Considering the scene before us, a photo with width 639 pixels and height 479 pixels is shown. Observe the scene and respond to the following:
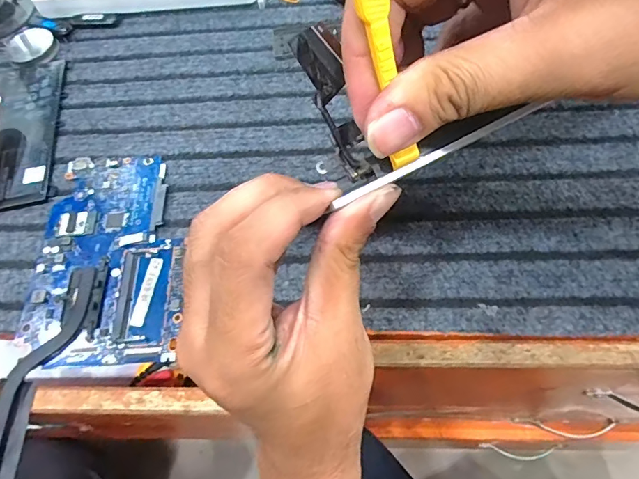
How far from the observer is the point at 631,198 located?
1.181 ft

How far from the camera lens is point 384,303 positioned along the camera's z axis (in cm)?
33.4

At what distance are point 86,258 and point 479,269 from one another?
30.8 cm

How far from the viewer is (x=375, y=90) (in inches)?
5.73

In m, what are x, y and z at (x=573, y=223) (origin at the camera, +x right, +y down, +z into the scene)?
(0.194, -0.012, 0.354)

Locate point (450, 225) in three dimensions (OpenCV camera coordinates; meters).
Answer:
(0.103, -0.012, 0.360)

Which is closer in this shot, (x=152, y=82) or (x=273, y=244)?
(x=273, y=244)

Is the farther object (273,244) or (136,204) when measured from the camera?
(136,204)

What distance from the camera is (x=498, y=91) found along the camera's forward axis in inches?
5.26

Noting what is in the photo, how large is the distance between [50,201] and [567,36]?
1.343ft

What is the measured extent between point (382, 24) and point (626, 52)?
6.4cm

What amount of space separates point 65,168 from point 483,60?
1.302 ft

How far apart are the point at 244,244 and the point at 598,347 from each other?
278mm

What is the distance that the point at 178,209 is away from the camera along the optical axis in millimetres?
381

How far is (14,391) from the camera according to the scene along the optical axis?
0.316 m

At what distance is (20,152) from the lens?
41.9 centimetres

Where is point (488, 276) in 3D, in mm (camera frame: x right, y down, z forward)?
(124, 26, 339)

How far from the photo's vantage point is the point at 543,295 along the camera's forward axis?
12.97 inches

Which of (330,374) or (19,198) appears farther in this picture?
(19,198)

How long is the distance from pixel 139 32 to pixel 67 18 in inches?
3.59

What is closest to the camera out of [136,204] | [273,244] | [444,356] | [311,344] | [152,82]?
[273,244]

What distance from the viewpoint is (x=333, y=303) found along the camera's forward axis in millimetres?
175

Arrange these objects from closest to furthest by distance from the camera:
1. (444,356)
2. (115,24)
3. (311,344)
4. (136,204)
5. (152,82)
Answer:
(311,344), (444,356), (136,204), (152,82), (115,24)
